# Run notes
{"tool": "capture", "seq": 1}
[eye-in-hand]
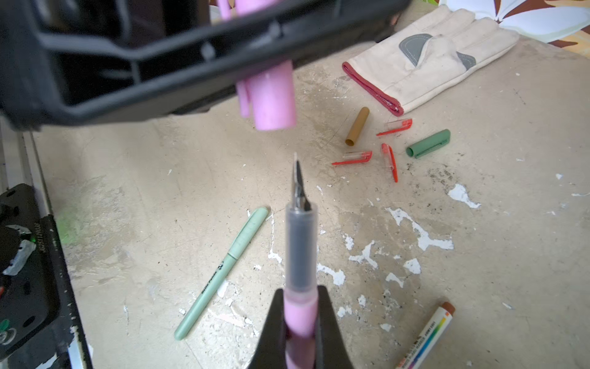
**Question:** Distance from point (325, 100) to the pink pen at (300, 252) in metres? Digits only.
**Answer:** 0.289

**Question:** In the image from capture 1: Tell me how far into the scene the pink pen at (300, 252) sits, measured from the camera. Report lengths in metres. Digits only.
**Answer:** 0.065

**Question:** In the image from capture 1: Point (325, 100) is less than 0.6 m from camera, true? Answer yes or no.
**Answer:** Yes.

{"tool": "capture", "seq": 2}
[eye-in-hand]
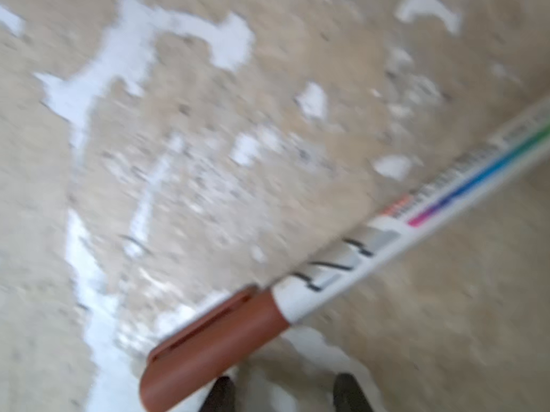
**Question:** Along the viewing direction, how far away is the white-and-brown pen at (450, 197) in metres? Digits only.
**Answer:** 0.088

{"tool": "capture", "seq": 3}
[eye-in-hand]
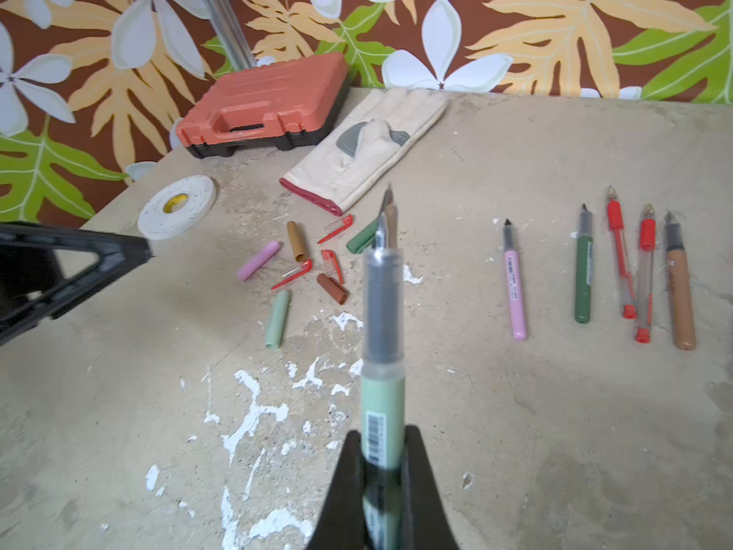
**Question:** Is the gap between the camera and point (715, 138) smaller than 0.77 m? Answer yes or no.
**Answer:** Yes.

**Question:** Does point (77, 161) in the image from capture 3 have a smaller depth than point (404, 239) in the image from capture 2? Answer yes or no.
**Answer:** No.

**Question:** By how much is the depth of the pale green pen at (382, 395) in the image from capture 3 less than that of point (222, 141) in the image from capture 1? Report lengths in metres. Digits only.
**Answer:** 0.219

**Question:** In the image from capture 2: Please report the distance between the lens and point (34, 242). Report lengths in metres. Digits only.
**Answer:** 0.104

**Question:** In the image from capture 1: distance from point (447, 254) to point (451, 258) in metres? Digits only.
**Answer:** 0.004

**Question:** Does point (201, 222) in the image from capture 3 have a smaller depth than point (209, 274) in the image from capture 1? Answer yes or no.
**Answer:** No.

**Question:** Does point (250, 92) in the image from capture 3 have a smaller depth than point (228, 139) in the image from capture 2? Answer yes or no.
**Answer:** No.

